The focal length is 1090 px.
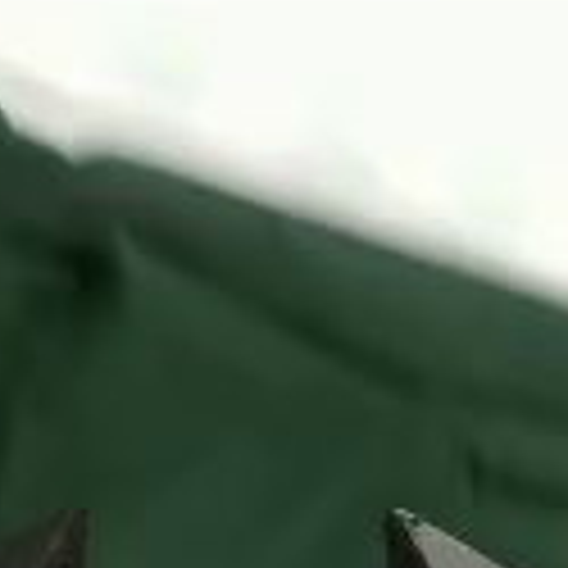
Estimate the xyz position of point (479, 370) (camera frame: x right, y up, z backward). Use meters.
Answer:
(0.076, -0.034, -0.427)

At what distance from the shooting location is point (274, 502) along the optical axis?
370 mm

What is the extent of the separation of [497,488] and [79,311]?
184mm

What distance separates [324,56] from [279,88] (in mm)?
25

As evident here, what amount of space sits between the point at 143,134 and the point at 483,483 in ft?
0.61

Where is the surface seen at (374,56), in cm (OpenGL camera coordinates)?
(3.4, 8.5, -41.8)

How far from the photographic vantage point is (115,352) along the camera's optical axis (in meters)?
0.35

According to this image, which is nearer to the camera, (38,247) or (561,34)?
(38,247)

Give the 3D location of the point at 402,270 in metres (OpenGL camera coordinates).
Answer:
(0.044, 0.005, -0.412)

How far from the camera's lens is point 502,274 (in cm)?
43.9

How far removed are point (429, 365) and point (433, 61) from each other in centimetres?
11.9

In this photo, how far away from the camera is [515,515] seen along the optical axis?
0.43 meters

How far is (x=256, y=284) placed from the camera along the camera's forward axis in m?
0.38

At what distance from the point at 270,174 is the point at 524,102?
130 millimetres

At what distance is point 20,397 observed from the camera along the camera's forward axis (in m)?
0.33

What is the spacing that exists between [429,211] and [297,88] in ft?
0.23

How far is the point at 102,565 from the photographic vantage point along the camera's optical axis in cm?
33.3

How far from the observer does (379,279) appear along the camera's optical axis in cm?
40.6

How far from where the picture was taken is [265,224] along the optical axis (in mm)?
382
